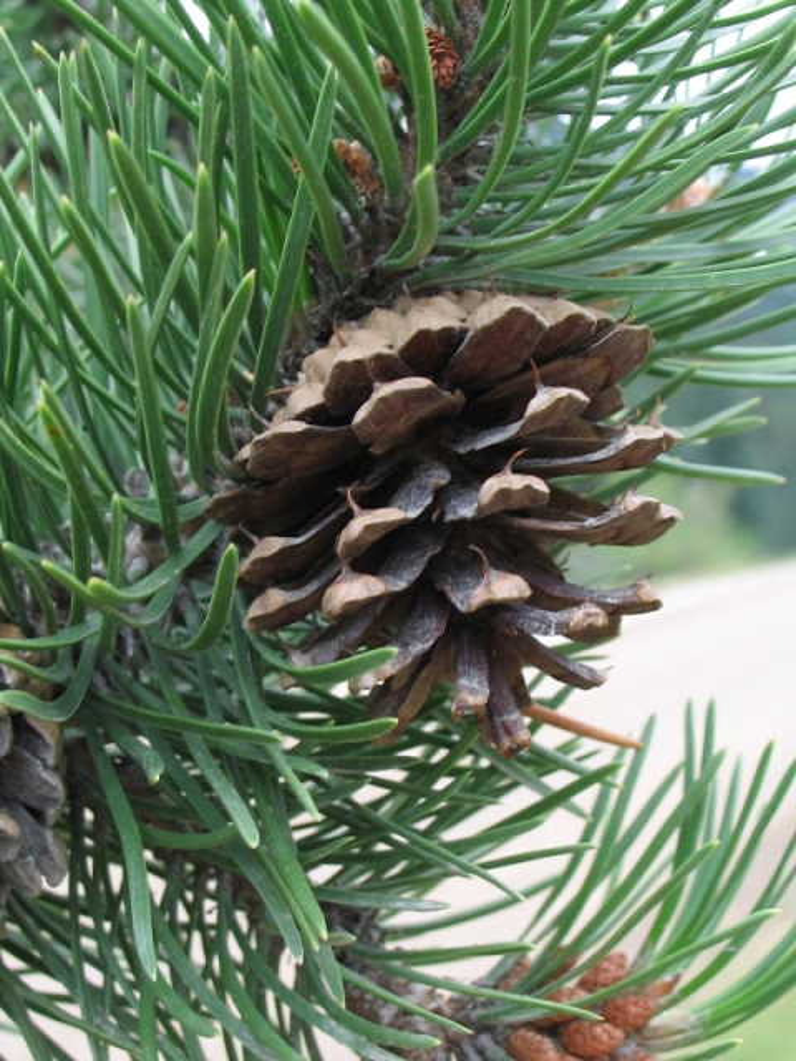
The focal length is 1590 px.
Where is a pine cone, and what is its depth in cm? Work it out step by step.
Location: (450, 498)
Endpoints: (370, 713), (566, 302)
Apparent span = √((566 - 370)² + (713 - 302)²) = 455 px
Real span ≈ 4.6 cm
Depth = focal length · real span / apparent span = 1590 · 4.6 / 455 = 16.1 cm
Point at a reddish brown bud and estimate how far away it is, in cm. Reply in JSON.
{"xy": [443, 58], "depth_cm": 16.8}
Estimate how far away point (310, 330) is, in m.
0.176
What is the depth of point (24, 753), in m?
0.168
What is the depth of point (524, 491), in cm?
14.7
